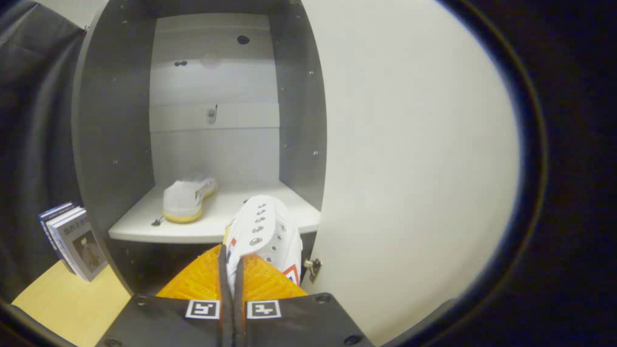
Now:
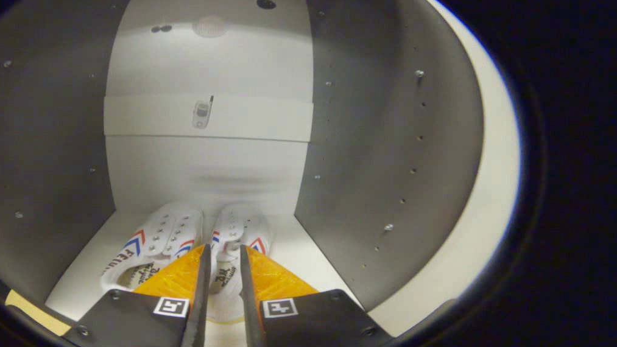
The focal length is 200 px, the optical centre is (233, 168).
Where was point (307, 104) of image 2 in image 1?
[275, 104]
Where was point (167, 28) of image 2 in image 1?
[184, 63]
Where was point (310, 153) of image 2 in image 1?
[281, 134]
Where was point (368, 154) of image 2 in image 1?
[303, 122]
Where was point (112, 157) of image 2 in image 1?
[154, 146]
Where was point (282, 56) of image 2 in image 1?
[256, 76]
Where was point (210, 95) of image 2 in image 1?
[215, 104]
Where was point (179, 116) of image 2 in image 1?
[197, 118]
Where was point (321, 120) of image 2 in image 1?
[283, 112]
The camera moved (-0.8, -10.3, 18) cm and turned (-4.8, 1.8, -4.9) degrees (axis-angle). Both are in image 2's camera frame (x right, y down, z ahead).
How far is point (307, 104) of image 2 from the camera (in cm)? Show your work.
Match in image 1: (275, 104)
Lens distortion: too large to triangulate
Depth by eye ≈ 29.1 cm
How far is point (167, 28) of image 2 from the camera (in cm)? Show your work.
Match in image 1: (184, 63)
Lens distortion: too large to triangulate
Depth by eye ≈ 23.6 cm
